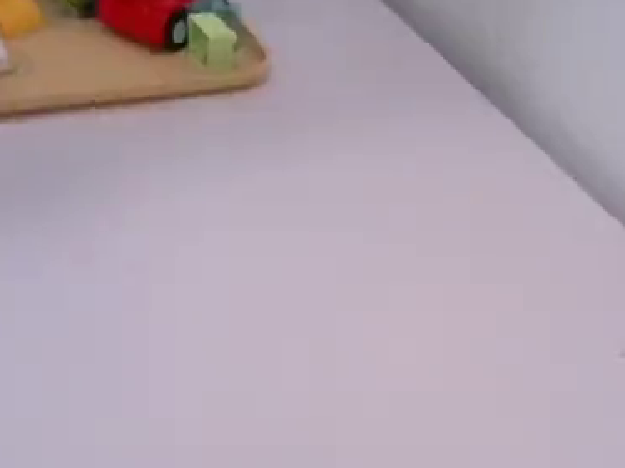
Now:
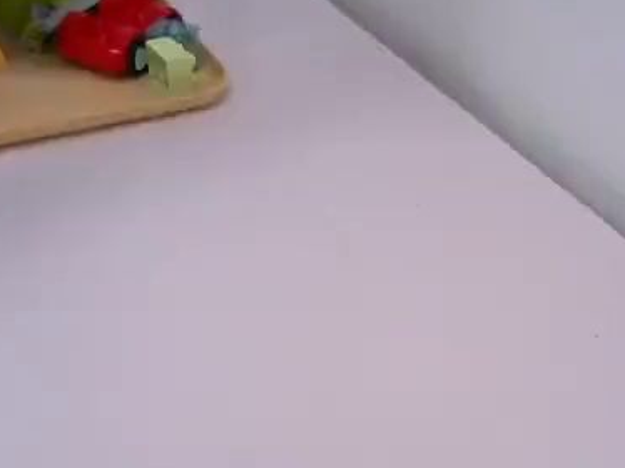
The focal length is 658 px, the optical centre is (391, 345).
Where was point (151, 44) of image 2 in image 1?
[193, 18]
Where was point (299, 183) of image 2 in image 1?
[333, 173]
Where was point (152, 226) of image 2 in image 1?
[183, 204]
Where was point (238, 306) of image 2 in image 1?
[264, 293]
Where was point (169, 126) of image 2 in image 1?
[205, 104]
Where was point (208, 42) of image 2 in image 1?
[249, 22]
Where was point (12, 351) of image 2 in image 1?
[34, 320]
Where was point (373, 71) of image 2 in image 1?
[413, 66]
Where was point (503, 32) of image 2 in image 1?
[550, 38]
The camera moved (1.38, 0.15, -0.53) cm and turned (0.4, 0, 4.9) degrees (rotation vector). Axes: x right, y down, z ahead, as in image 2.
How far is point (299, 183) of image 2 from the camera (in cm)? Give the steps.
Match in image 1: (333, 173)
Lens distortion: small
Without the rotation = (333, 173) rotated by (-0.4, 0, -4.9) degrees = (319, 183)
Disparity in x = 319 - 299 = 20 px
Pixels from centre = 319 - 391 = -72 px
Depth = (focal length * move right - pixels from centre * move ahead) / disparity = (658 * 1.38 - (-72) * (-0.53)) / 20 = (908.04 - 38.16) / 20 = 869.88 / 20 = 43.5 cm
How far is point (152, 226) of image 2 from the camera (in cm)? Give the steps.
Match in image 1: (183, 204)
Lens distortion: small
Without the rotation = (183, 204) rotated by (-0.4, 0, -4.9) degrees = (172, 227)
Disparity in x = 172 - 152 = 20 px
Pixels from centre = 172 - 391 = -219 px
Depth = (focal length * move right - pixels from centre * move ahead) / disparity = (658 * 1.38 - (-219) * (-0.53)) / 20 = (908.04 - 116.07) / 20 = 791.97 / 20 = 39.6 cm
